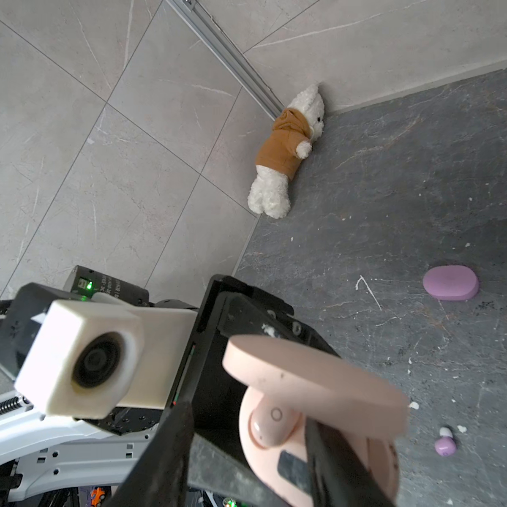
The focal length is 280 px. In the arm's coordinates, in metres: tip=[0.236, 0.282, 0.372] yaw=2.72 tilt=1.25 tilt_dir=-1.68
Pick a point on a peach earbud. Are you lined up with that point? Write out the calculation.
Peach earbud: at (273, 419)
Going straight down, the gripper lands at: (276, 421)
Offset right in the image ≈ -0.001 m
Offset up in the image ≈ 0.001 m
Image right, in the arm's axes = (cos(yaw), sin(yaw)) = (cos(2.72), sin(2.72)) = (-0.912, 0.409)
Image up, in the arm's axes = (-sin(yaw), cos(yaw)) = (-0.409, -0.912)
Move = offset right × image right + offset up × image up = -0.001 × (-0.912, 0.409) + 0.001 × (-0.409, -0.912) = (0.001, -0.001) m
Target = tip + move = (0.236, 0.282) + (0.001, -0.001) = (0.237, 0.281) m
Length of the move = √(0.001² + (-0.001)²) = 0.001 m
Lined up (within 0.02 m)? 0.001 < 0.02, so yes
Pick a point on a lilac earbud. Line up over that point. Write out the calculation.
Lilac earbud: at (445, 444)
Going straight down, the gripper lands at: (276, 421)
Offset right in the image ≈ -0.027 m (as if seen from straight overhead; perspective puts the point's pixel right of the landing spot)
Offset up in the image ≈ 0.023 m (as if seen from straight overhead; perspective puts the point's pixel below the landing spot)
Image right, in the arm's axes = (cos(yaw), sin(yaw)) = (cos(2.72), sin(2.72)) = (-0.912, 0.409)
Image up, in the arm's axes = (-sin(yaw), cos(yaw)) = (-0.409, -0.912)
Move = offset right × image right + offset up × image up = -0.027 × (-0.912, 0.409) + 0.023 × (-0.409, -0.912) = (0.015, -0.032) m
Target = tip + move = (0.236, 0.282) + (0.015, -0.032) = (0.251, 0.250) m
Length of the move = √(0.015² + (-0.032)²) = 0.035 m
Already lined up (within 0.02 m)? 0.035 ≥ 0.02, so no
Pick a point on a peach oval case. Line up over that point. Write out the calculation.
Peach oval case: at (305, 377)
Going straight down, the gripper lands at: (276, 421)
Offset right in the image ≈ 0.029 m
Offset up in the image ≈ 0.004 m
Image right, in the arm's axes = (cos(yaw), sin(yaw)) = (cos(2.72), sin(2.72)) = (-0.912, 0.409)
Image up, in the arm's axes = (-sin(yaw), cos(yaw)) = (-0.409, -0.912)
Move = offset right × image right + offset up × image up = 0.029 × (-0.912, 0.409) + 0.004 × (-0.409, -0.912) = (-0.028, 0.008) m
Target = tip + move = (0.236, 0.282) + (-0.028, 0.008) = (0.208, 0.290) m
Length of the move = √((-0.028)² + 0.008²) = 0.029 m
Already lined up (within 0.02 m)? 0.029 ≥ 0.02, so no
